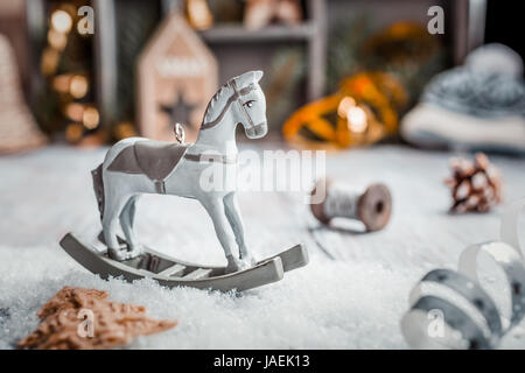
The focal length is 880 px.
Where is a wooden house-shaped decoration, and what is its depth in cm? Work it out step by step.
Position in the image: (174, 81)
Endpoints: (166, 139), (182, 18)
Size in the image = sqrt((182 - 166)**2 + (139 - 18)**2) = 122 px
True size ~ 11.5 cm
Distance from the camera = focal length * true size / size in the image = 880 * 11.5 / 122 = 83.0 cm
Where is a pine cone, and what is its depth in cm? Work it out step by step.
Position in the image: (474, 184)
Endpoints: (476, 154), (478, 211)
Size in the image = sqrt((478 - 476)**2 + (211 - 154)**2) = 57 px
True size ~ 3.5 cm
Distance from the camera = focal length * true size / size in the image = 880 * 3.5 / 57 = 54.0 cm
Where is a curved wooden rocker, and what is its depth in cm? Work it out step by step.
Position in the image: (182, 268)
Endpoints: (61, 245), (306, 264)
Size in the image = sqrt((306 - 61)**2 + (264 - 245)**2) = 246 px
True size ~ 10.7 cm
Distance from the camera = focal length * true size / size in the image = 880 * 10.7 / 246 = 38.3 cm
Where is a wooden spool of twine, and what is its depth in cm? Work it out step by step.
Position in the image: (352, 203)
Endpoints: (312, 195), (391, 209)
Size in the image = sqrt((391 - 312)**2 + (209 - 195)**2) = 80 px
True size ~ 4.5 cm
Distance from the camera = focal length * true size / size in the image = 880 * 4.5 / 80 = 49.5 cm
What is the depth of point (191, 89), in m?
0.829
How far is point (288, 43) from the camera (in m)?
0.894
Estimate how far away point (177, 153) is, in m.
0.373
